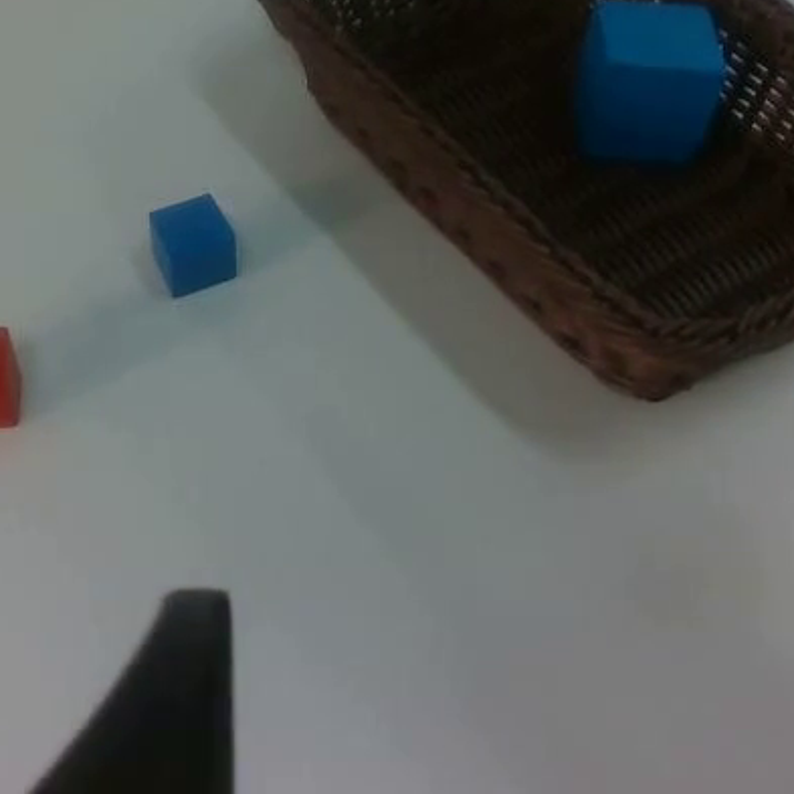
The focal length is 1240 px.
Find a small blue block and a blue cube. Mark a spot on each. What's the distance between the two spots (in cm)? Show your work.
Small blue block: at (194, 243), depth ≈ 51.1 cm
Blue cube: at (651, 65), depth ≈ 51.8 cm
Gap in the image plane ≈ 20.3 cm
Depth gap = 51.8 − 51.1 = 0.7 cm
Distance = √(gap in the image plane² + depth gap²) = √(20.3² + 0.7²) = 20.3 cm
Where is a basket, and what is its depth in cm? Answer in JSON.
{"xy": [433, 7], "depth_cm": 62.0}
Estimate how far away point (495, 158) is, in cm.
56.1
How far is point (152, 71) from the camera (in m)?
0.63
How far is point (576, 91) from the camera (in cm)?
56.2
